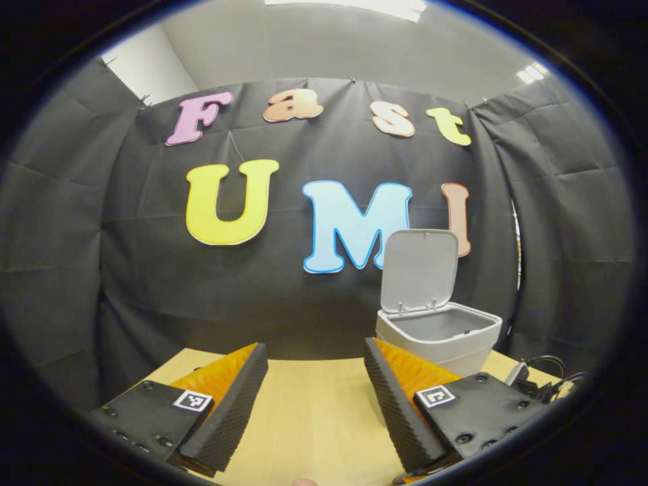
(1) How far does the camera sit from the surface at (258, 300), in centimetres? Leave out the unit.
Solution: 67.0
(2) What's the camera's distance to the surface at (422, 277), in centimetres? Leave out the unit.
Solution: 49.1
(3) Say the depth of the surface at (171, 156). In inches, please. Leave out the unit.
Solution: 26.5
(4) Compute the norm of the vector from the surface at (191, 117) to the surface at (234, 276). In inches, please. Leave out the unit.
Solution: 33.7
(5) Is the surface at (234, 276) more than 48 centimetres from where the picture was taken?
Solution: Yep
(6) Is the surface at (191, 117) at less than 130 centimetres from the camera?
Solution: Yep
